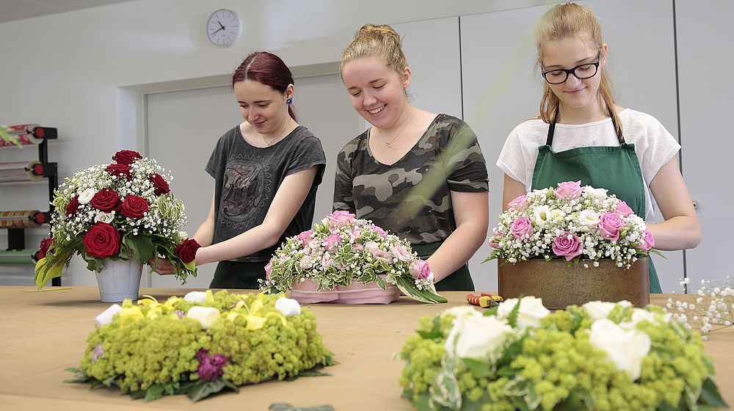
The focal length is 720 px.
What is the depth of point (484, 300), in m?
1.551
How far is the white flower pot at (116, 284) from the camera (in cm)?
188.5
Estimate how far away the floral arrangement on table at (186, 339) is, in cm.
87.5
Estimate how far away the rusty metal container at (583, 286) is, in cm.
143.2
